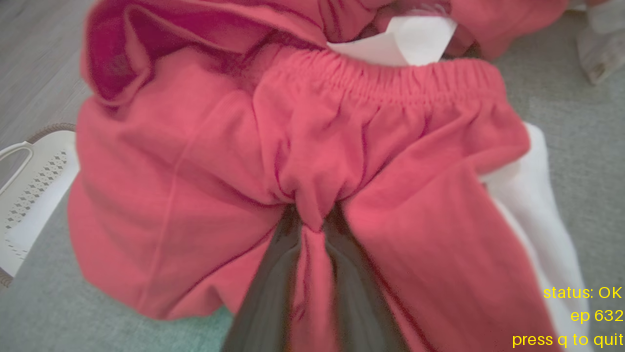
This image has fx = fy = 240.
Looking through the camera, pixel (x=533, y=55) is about five inches away.
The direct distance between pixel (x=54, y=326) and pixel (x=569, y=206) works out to nine inches.
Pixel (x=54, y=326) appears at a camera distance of four inches.
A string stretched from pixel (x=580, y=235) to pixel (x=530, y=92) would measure three inches.
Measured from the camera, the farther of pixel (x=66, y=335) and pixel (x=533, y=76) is pixel (x=533, y=76).
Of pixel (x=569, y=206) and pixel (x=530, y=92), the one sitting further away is pixel (x=530, y=92).
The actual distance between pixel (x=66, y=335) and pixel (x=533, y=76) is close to ten inches.
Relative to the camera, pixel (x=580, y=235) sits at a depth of three inches.
